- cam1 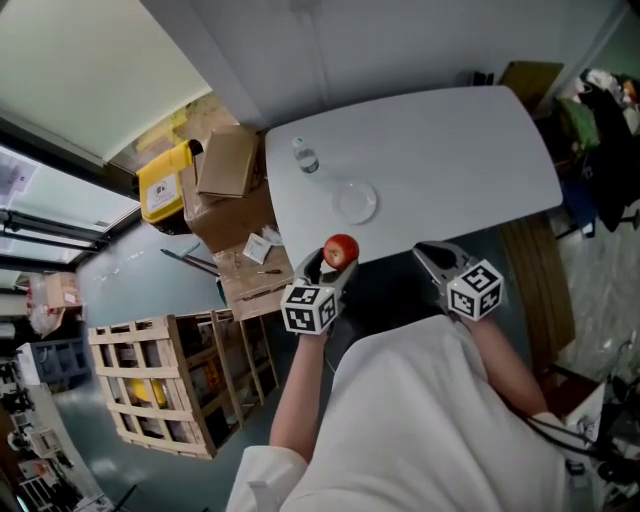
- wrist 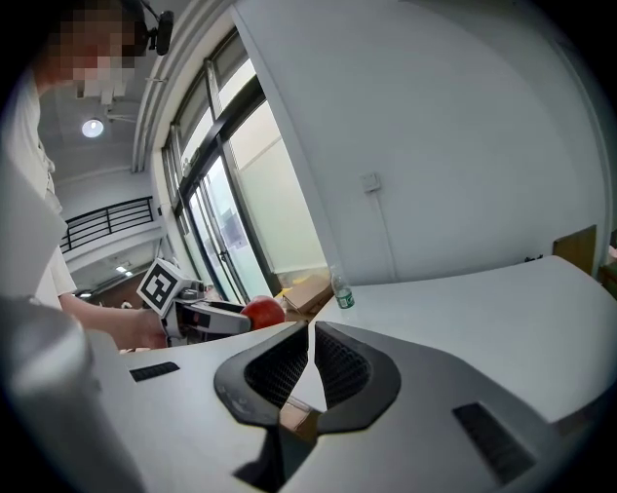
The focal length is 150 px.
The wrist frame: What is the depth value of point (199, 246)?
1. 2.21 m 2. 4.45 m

1

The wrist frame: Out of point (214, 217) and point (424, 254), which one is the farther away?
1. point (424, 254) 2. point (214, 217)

2

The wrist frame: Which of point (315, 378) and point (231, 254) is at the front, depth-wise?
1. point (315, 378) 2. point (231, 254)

1

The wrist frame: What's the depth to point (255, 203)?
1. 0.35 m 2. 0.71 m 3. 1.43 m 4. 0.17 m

3

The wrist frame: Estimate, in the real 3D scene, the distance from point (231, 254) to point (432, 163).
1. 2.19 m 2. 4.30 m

1

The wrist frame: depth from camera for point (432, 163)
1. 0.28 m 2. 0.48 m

2

